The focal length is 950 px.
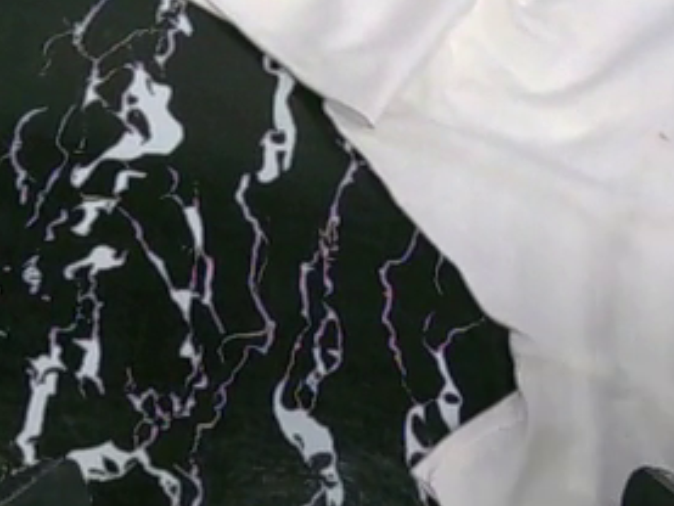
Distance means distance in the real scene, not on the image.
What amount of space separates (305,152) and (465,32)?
101mm

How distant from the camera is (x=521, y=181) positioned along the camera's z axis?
1.406 ft

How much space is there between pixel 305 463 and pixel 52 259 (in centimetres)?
12.3

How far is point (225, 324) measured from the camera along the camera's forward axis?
373 mm

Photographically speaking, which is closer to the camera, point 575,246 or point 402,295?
point 402,295

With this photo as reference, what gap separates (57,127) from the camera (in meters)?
0.380

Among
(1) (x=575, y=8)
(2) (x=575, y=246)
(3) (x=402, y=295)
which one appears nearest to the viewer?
(3) (x=402, y=295)

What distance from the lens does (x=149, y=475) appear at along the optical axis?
1.139ft

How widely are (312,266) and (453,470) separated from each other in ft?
0.332

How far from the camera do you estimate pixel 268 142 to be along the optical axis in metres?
0.402

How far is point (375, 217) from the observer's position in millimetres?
404

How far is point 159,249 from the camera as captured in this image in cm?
37.5

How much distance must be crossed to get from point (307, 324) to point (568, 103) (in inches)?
6.61

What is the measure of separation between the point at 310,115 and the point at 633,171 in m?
0.155

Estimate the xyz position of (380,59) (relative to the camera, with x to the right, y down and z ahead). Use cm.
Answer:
(2.0, -8.3, 42.7)

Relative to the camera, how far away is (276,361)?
0.373 meters

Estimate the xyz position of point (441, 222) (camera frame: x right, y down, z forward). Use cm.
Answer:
(4.5, -1.2, 41.1)

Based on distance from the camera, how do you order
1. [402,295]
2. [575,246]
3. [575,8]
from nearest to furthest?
[402,295] < [575,246] < [575,8]

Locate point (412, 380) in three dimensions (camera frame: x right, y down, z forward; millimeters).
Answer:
(31, 53, 386)

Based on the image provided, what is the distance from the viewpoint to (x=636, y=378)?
0.413m

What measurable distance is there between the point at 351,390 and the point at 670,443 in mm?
147

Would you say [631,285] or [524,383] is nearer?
[524,383]
